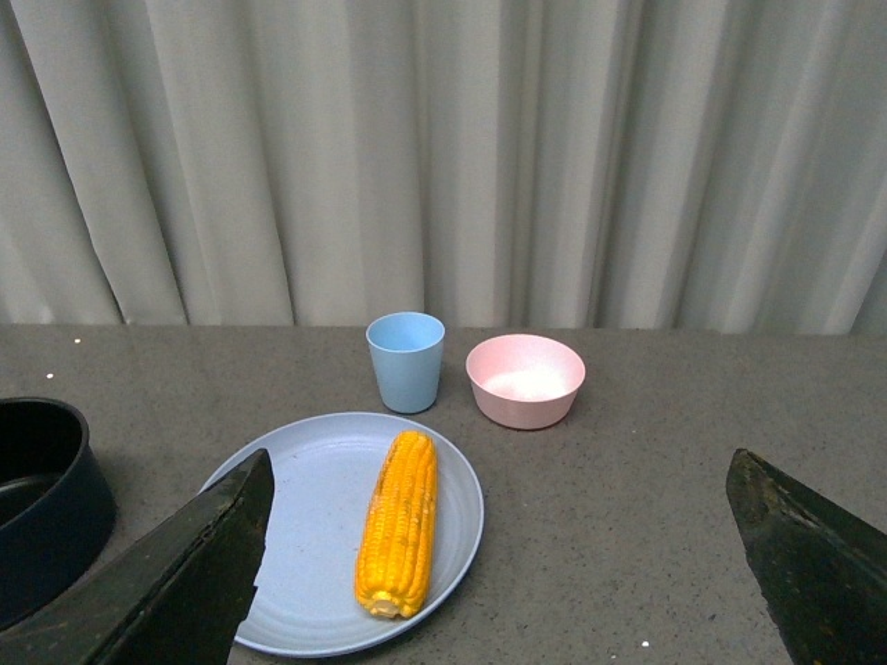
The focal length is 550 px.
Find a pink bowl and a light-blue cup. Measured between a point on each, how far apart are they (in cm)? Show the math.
Pink bowl: at (528, 377), depth ≈ 60.6 cm
Light-blue cup: at (405, 340), depth ≈ 58.0 cm
Offset across the image ≈ 13.9 cm
Depth offset = 60.6 - 58.0 = 2.6 cm
Straight-line distance = √(offset across the image² + depth offset²) = √(13.9² + 2.6²) = 14.1 cm
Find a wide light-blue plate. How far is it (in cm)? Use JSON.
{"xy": [306, 615], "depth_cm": 36.8}
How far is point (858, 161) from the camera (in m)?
0.61
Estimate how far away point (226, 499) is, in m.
0.08
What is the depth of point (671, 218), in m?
0.65
